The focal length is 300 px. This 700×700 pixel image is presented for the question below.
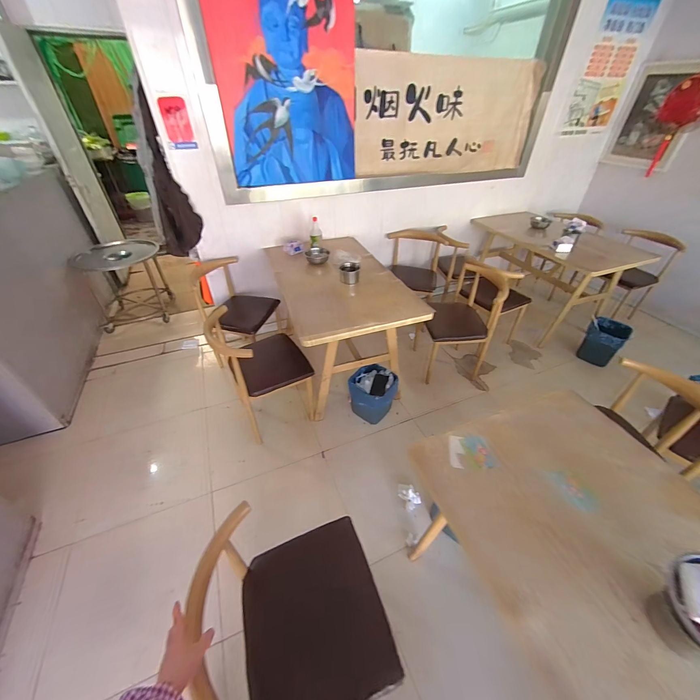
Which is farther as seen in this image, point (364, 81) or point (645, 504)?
point (364, 81)

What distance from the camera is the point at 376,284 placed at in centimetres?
176.9

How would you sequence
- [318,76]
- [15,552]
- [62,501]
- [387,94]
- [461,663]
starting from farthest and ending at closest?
1. [387,94]
2. [318,76]
3. [62,501]
4. [15,552]
5. [461,663]

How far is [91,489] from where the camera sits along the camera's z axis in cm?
155.3

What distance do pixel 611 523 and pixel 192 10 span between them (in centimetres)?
276.0

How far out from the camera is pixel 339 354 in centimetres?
183.1

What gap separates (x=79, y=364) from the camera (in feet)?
6.901

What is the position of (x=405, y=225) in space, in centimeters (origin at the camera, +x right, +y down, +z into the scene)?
(48.6, -108.6, 263.8)

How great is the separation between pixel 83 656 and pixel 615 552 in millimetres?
1825

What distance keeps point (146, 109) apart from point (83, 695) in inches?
104.81

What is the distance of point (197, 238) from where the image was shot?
2048mm

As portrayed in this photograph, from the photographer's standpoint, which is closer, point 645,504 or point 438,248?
point 645,504

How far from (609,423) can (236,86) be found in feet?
8.117

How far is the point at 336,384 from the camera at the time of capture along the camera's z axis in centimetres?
207.1

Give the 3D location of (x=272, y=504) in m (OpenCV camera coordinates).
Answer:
(-0.372, 0.735, 1.443)

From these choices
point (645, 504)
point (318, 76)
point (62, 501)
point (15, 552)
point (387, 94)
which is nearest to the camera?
point (645, 504)

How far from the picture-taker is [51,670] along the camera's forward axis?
108.8 cm

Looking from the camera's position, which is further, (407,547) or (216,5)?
(216,5)

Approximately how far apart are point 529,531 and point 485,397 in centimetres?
118.6

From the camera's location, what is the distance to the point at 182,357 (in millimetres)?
2279

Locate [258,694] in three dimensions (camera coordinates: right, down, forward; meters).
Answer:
(-0.235, 0.880, 0.774)

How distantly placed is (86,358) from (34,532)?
123.3cm

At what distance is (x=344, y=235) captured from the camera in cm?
241.1
